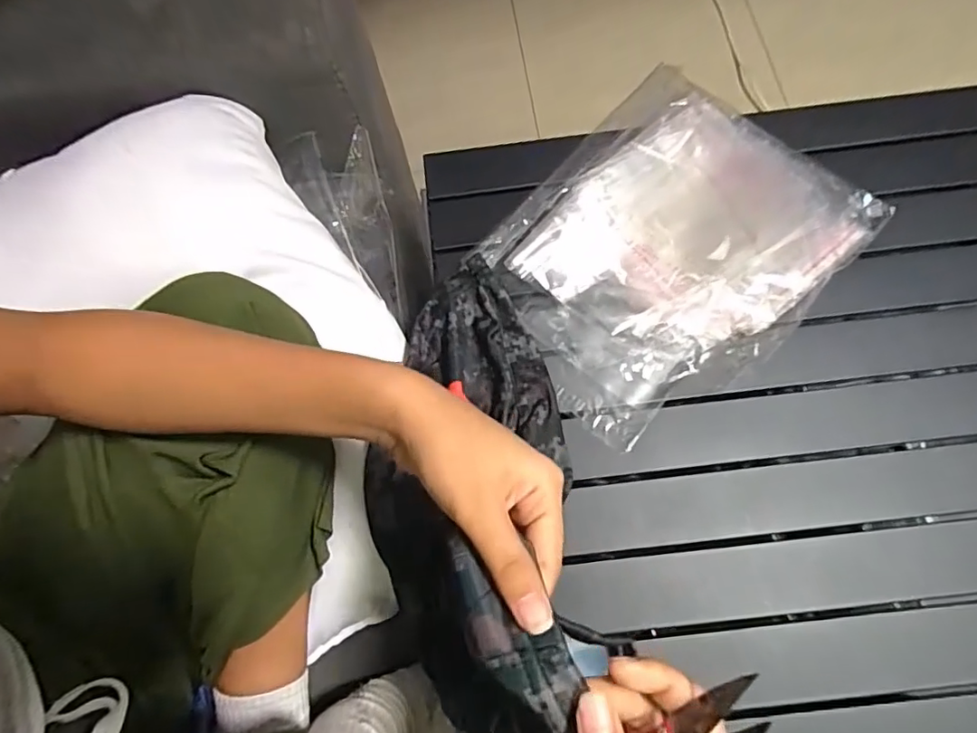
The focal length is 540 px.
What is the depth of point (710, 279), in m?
0.478
